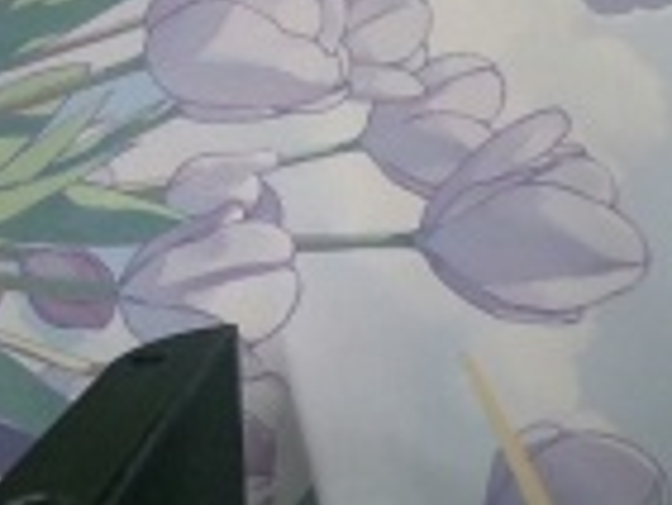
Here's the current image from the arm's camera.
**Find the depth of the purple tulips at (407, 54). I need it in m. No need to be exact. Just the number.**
0.13

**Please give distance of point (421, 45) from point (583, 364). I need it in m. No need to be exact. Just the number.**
0.05

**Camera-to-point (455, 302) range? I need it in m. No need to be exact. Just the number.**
0.12

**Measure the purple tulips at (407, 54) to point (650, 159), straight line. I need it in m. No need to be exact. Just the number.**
0.03

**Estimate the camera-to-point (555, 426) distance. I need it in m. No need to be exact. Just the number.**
0.11

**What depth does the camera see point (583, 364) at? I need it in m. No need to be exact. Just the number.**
0.11

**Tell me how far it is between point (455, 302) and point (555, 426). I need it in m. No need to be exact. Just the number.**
0.02

